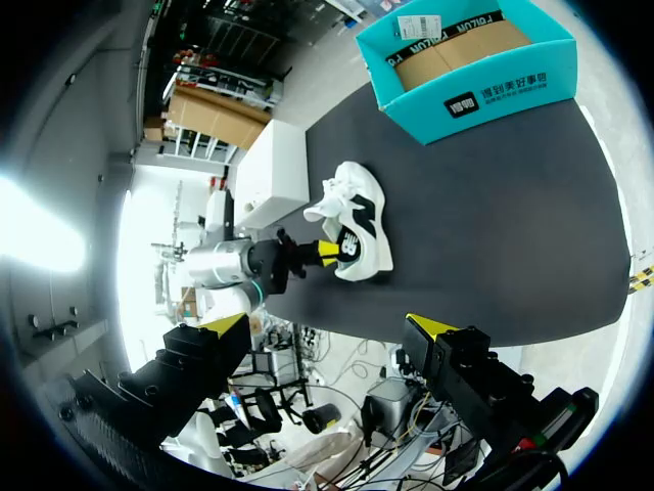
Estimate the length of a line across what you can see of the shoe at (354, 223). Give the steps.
Physical size ≈ 23.4 cm
Opposite edges: (330, 179), (380, 270)
Size in pixels = √((380 - 330)² + (270 - 179)²) = 104 px
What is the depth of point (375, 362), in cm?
132.9
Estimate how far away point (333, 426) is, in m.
1.54
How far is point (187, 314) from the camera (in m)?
3.31
